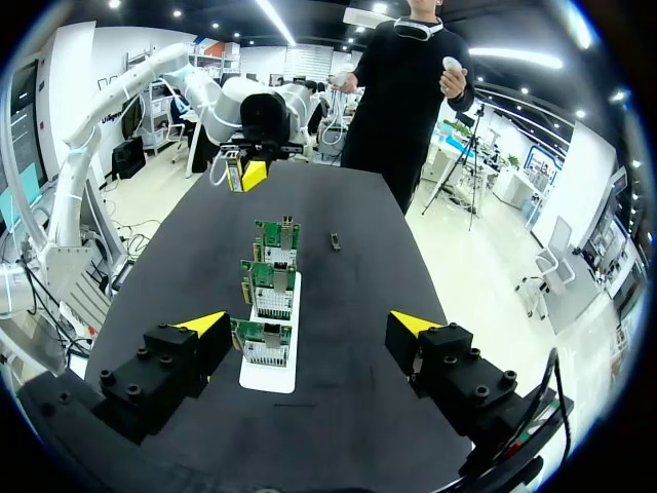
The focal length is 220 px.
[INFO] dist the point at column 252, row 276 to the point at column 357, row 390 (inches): 8.9
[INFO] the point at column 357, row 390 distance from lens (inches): 10.2
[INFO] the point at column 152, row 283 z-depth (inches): 13.4
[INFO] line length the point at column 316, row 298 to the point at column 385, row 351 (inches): 6.1
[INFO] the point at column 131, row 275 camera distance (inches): 13.4
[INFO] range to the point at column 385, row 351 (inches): 12.2
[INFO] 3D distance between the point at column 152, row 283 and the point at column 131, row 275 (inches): 2.8
